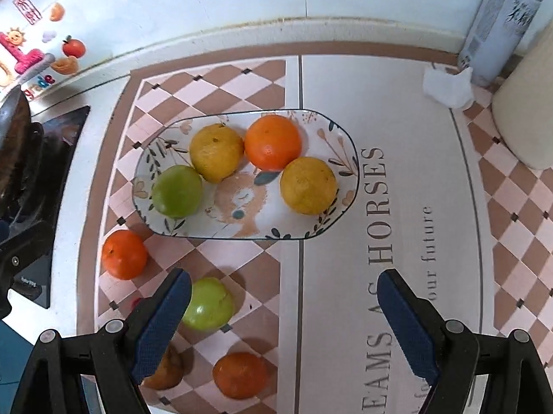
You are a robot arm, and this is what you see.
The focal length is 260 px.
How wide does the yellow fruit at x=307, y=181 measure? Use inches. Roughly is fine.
2 inches
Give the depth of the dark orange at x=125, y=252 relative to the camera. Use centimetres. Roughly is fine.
26 centimetres
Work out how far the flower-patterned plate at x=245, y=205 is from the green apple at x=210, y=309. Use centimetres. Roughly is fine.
12 centimetres
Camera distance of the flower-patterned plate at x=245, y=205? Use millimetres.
297 millimetres
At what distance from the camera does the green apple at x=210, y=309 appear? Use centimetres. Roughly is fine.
23 centimetres
